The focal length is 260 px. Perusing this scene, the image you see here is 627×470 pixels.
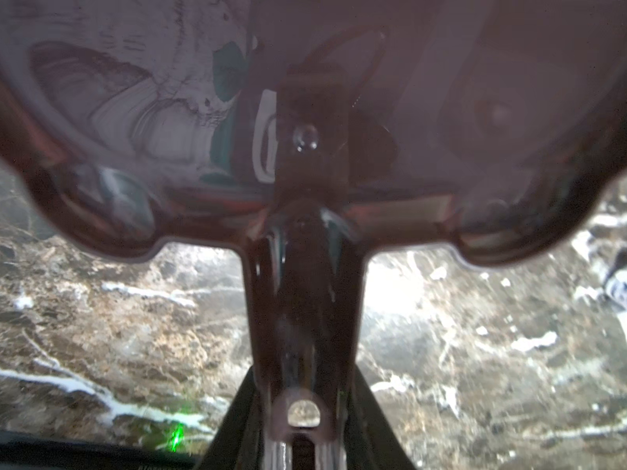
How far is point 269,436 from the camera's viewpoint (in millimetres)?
66

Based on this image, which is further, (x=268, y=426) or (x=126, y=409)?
(x=126, y=409)

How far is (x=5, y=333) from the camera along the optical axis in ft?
0.451

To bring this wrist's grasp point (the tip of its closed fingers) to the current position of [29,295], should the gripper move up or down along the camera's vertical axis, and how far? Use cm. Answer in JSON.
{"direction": "up", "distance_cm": 1.9}

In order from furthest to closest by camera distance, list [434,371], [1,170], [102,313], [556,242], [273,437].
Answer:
[434,371], [556,242], [102,313], [1,170], [273,437]

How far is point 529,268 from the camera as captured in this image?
0.552ft

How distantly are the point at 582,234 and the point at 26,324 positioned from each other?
0.321m

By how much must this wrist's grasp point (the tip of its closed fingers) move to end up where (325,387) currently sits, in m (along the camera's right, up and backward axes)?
(0.008, 0.009, 0.022)

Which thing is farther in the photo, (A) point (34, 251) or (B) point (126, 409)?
(B) point (126, 409)

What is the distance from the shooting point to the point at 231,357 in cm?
16.1

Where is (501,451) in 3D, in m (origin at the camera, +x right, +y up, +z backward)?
(0.152, -0.164, -0.225)

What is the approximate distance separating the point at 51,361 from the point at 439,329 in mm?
232

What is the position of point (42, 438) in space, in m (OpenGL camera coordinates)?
(-0.171, -0.121, -0.163)

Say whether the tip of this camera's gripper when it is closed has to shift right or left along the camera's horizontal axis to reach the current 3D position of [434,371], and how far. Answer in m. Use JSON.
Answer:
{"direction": "right", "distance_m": 0.087}

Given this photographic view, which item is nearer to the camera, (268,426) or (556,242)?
(268,426)

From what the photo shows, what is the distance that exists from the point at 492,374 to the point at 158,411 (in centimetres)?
22.8

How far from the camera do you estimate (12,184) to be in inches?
4.51

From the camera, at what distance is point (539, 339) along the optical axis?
189 mm

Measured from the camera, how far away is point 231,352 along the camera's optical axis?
16.0 centimetres

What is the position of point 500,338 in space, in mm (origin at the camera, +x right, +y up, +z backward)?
(125, -65, -184)

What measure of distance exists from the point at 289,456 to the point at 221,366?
4.69 inches

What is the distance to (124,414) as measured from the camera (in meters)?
0.165

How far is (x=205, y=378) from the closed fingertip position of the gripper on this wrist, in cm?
9.9

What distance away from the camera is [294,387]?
0.070 m

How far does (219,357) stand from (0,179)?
134 mm

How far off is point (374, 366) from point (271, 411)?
125 millimetres

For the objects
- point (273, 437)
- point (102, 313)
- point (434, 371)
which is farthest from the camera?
point (434, 371)
